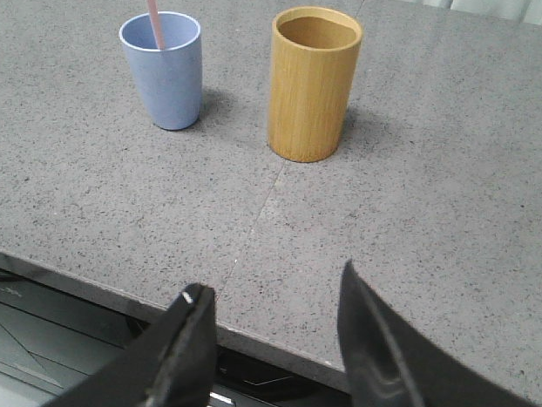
| proximity winner the spot at (516,95) vs the spot at (372,194) | spot at (372,194) |
| estimated depth of the spot at (189,237) (inches) | 15.3 |
| measured depth of the spot at (280,163) (inches) | 17.9 |
| the spot at (254,15) depth (from camera) (inches) | 26.5 |
| depth at the spot at (89,178) (inches) | 17.0 |
| lens-to-spot at (218,135) distance (inches) | 18.9 |
| the spot at (372,194) / the spot at (280,163) distance (inches) | 4.0 |
